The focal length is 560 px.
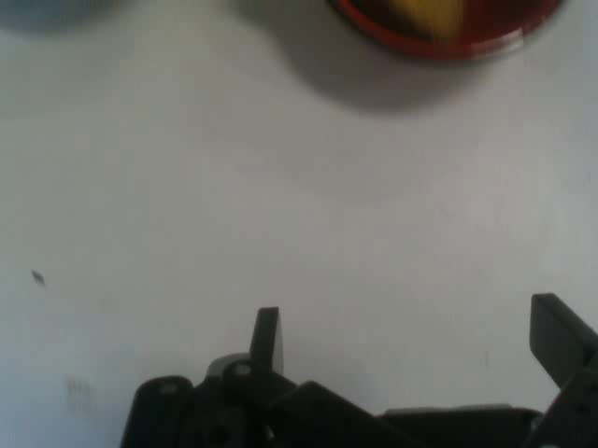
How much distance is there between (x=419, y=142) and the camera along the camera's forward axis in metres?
0.296

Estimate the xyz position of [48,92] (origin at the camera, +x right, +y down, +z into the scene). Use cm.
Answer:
(-13.3, -6.9, 30.1)

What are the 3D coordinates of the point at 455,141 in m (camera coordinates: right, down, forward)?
(0.081, -0.043, 0.296)

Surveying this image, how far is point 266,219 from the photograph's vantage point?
0.291 meters

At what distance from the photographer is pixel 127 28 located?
0.305 meters

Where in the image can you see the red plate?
[448, 42]

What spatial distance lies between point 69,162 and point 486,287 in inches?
8.78

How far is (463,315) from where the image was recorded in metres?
0.285

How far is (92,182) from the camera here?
0.964 feet

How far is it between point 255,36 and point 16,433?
0.235 metres

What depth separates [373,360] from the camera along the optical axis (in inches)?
11.11

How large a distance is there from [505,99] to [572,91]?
1.40 inches

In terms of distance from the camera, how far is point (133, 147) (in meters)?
0.296

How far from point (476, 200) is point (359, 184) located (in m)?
0.060

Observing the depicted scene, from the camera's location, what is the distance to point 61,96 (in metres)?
0.301
